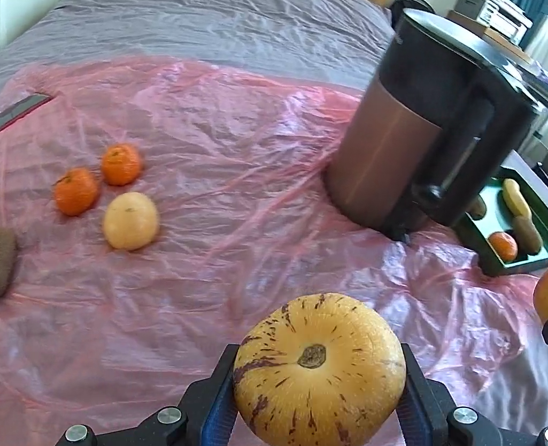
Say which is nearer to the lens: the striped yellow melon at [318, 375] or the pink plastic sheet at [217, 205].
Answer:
the striped yellow melon
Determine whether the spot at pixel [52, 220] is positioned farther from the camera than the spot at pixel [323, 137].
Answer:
no
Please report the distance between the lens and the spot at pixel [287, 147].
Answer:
16.1 inches
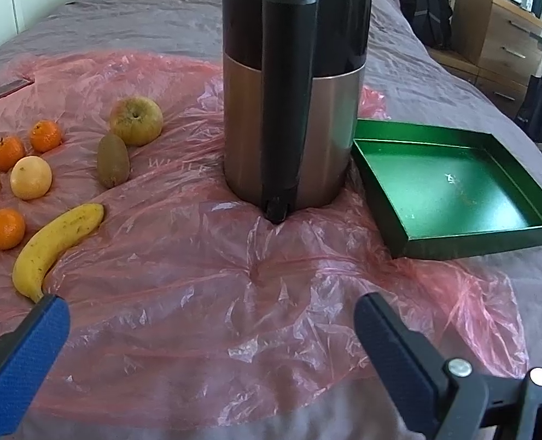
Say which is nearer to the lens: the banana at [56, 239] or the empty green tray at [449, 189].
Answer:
the banana
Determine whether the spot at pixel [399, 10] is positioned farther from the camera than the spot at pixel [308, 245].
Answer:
yes
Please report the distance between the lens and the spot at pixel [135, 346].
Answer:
8.2 inches
